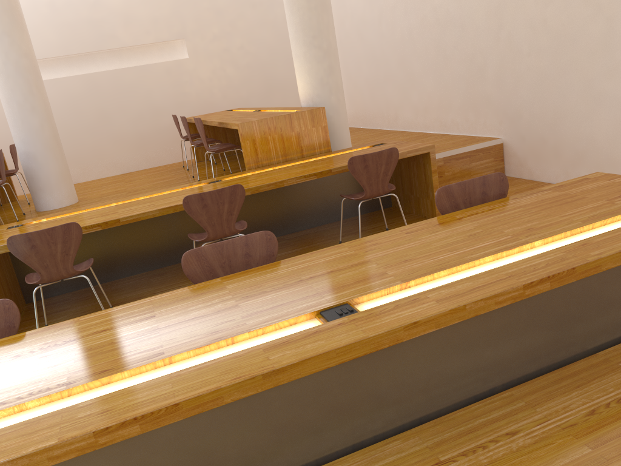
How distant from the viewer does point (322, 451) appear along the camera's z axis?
1414mm

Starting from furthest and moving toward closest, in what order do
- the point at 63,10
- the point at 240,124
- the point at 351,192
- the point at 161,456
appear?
1. the point at 63,10
2. the point at 351,192
3. the point at 240,124
4. the point at 161,456

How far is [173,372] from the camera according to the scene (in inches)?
55.6

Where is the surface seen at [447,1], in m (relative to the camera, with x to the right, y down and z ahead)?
(1.39, -2.35, 5.47)

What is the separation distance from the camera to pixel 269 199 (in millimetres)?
4466

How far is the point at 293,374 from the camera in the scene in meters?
1.32

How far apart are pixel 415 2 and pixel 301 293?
522 cm

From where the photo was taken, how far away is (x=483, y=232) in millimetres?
1992

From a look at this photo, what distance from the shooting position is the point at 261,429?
133 centimetres

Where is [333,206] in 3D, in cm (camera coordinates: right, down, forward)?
(20, -23, 468)

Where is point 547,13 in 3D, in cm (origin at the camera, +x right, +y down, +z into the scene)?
(191, -177, 434)

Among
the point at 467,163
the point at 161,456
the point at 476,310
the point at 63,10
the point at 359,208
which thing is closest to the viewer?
the point at 161,456

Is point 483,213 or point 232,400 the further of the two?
point 483,213

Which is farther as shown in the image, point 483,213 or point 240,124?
point 240,124

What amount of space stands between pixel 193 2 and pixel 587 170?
5.57 metres

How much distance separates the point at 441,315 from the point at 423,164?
291cm

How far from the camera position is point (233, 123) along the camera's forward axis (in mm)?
4447

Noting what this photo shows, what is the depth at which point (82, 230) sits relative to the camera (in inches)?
121

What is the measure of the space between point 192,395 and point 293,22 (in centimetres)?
424

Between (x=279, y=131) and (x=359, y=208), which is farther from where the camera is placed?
(x=279, y=131)

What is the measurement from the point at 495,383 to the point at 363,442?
44 cm

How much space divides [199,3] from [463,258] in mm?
6812

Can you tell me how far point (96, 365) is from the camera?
1473 mm
